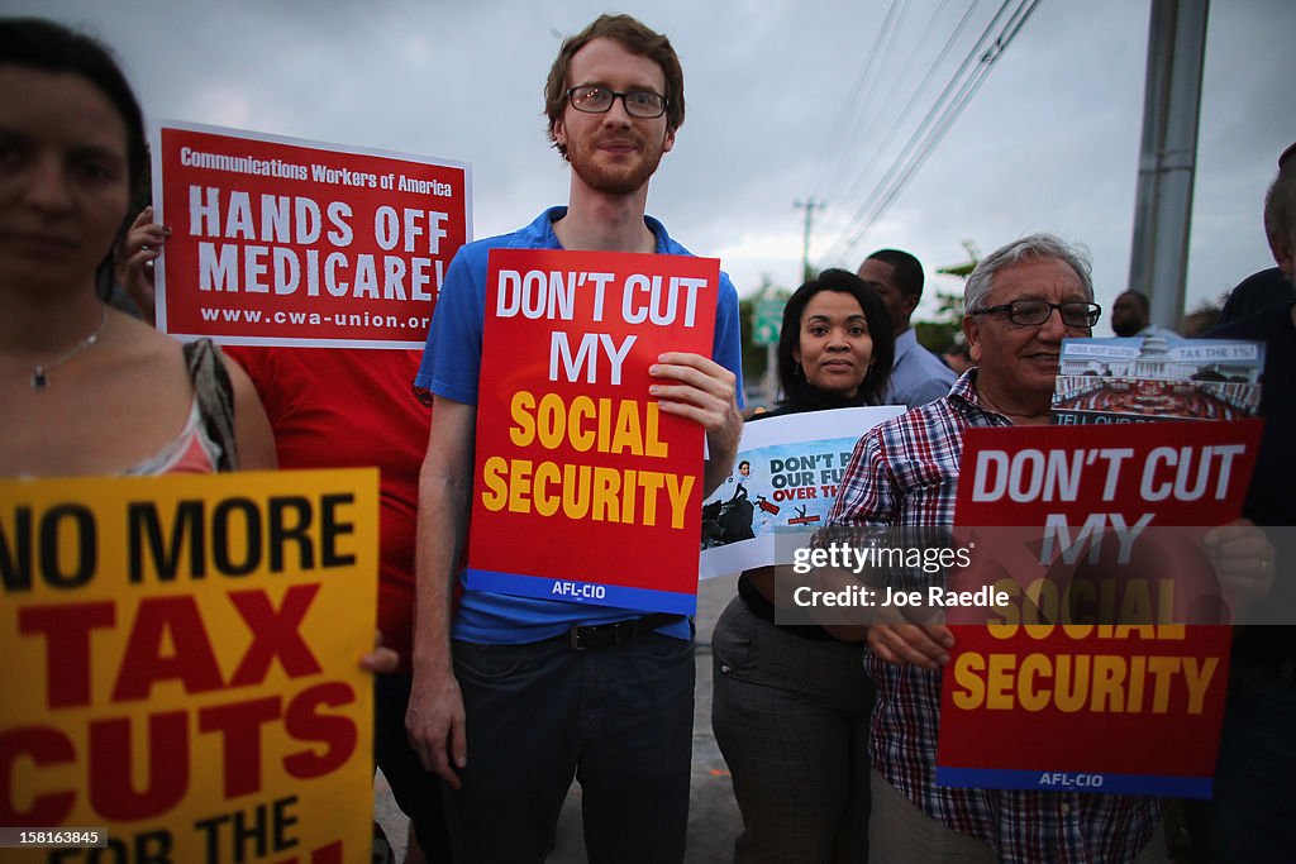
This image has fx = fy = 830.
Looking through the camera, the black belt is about 42.6in away.
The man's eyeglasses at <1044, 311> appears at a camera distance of 43.6in.
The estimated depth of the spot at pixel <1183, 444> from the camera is 37.4in.
